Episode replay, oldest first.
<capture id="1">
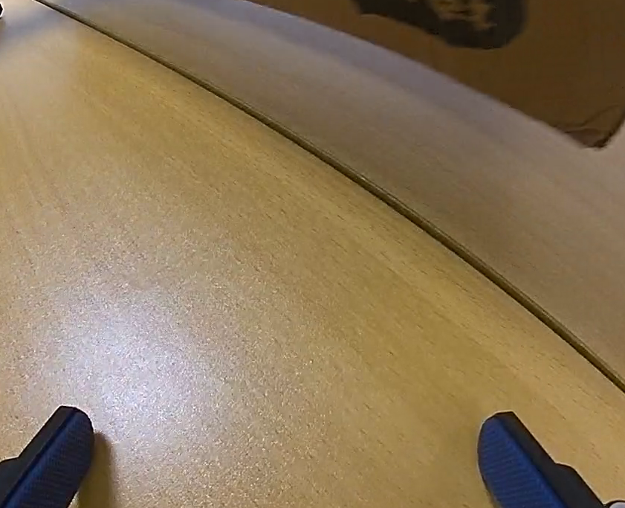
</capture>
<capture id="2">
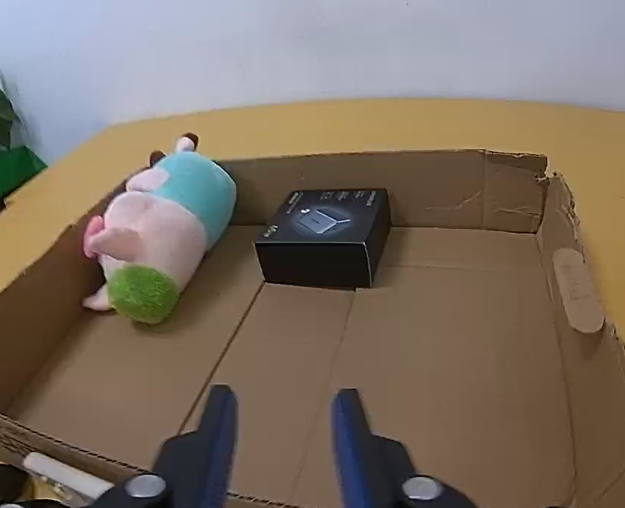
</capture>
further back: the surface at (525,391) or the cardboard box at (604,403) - The surface at (525,391)
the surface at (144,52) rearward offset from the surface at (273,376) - 61.3 cm
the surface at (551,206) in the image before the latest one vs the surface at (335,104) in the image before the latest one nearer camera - The surface at (551,206) in the image before the latest one
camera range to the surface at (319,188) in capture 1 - 17.0 cm
